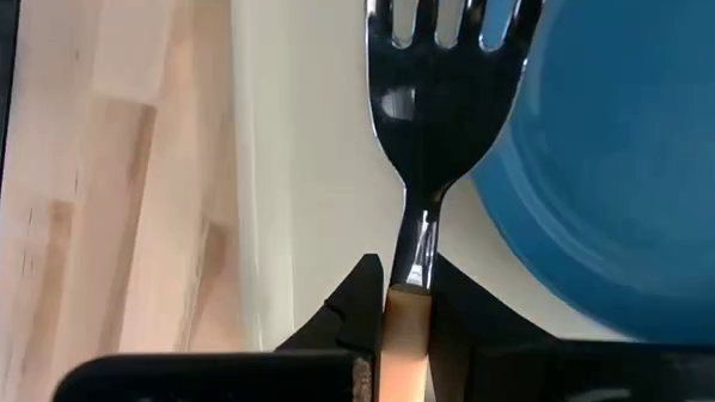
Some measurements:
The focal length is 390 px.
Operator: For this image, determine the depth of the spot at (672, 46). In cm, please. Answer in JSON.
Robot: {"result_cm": 17.8}
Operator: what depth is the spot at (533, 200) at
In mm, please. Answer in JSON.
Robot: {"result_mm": 191}
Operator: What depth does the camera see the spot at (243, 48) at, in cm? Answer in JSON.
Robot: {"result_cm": 21.1}
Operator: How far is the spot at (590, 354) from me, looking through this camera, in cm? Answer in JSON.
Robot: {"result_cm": 3.7}
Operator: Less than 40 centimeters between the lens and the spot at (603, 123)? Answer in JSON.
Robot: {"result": true}
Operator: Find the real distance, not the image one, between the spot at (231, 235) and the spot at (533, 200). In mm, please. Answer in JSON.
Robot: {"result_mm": 163}
